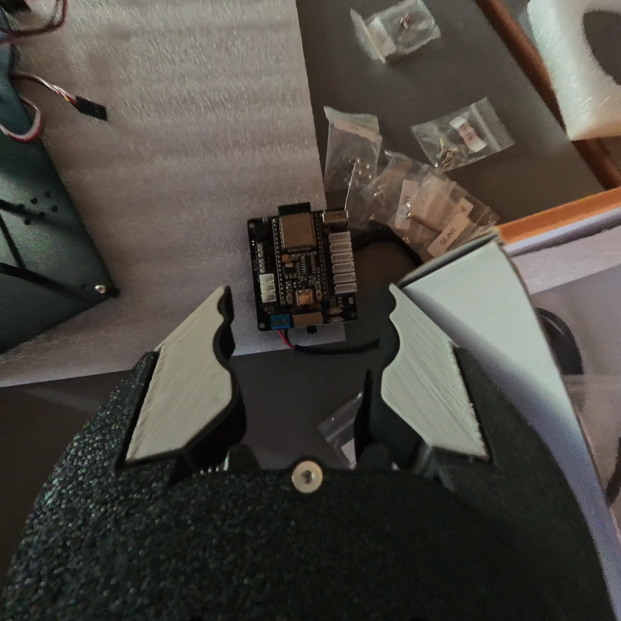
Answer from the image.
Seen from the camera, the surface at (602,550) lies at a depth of 73 millimeters.
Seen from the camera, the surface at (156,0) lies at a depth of 184 millimeters.
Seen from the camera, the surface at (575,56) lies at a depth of 179 millimeters.
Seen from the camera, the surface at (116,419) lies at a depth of 67 millimeters.
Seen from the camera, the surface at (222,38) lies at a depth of 183 millimeters.
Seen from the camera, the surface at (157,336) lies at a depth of 154 millimeters.
